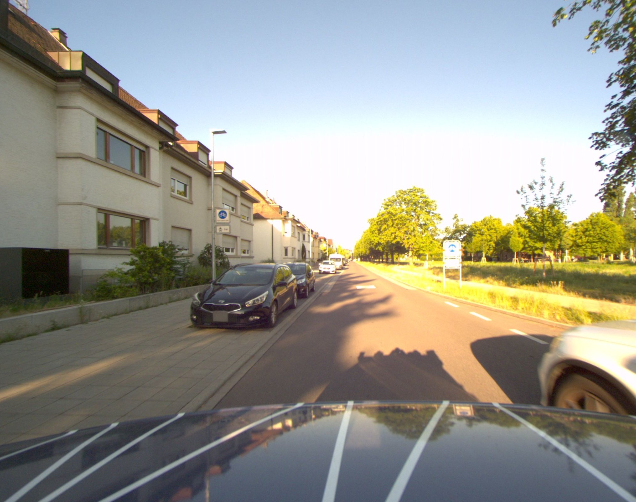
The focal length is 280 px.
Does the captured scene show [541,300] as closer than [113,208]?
Yes

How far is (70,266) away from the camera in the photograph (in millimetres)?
9734

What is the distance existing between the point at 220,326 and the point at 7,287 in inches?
240

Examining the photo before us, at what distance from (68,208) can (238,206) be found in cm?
1249

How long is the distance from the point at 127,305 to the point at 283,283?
428cm

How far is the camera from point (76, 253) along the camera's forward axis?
9746mm

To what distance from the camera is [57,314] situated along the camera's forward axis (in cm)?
692

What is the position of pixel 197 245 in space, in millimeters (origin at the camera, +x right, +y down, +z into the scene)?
(-6925, -252, 17725)

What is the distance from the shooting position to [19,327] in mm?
5933

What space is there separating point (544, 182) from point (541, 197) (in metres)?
0.82

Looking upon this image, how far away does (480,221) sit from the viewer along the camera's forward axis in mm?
67871

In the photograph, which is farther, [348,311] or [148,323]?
[348,311]

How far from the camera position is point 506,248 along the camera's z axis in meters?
69.9

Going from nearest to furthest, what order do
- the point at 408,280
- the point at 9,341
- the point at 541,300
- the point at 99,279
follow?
the point at 9,341
the point at 541,300
the point at 99,279
the point at 408,280

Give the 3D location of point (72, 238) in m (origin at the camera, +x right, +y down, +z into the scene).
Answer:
(-7.49, -0.37, 9.81)

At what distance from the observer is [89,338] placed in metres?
6.30

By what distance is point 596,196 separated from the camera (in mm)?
6986

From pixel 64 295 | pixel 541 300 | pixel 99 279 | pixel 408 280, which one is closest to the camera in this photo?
pixel 541 300

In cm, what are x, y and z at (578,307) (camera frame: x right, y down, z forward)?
(637, 137, 609)

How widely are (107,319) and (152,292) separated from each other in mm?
2571

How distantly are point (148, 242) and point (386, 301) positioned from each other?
33.1 ft

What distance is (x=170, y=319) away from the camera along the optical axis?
26.1ft
